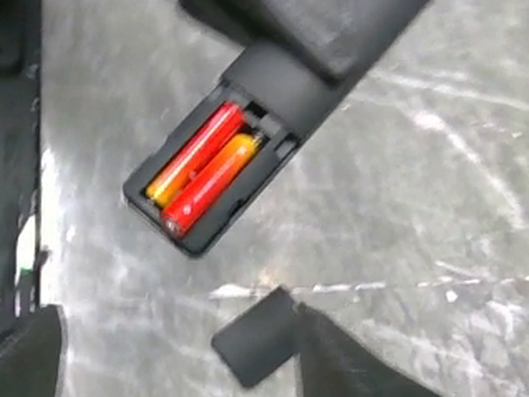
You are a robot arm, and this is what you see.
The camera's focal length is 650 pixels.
Give me the width of the small black cover, please. Give it in centimetres. No need to be exact.

4 cm.

How long is the small black cover physically? Give it in centimetres. No need to be exact.

5 cm.

Which has the larger distance to the camera, the remote control or the small black cover?

The small black cover.

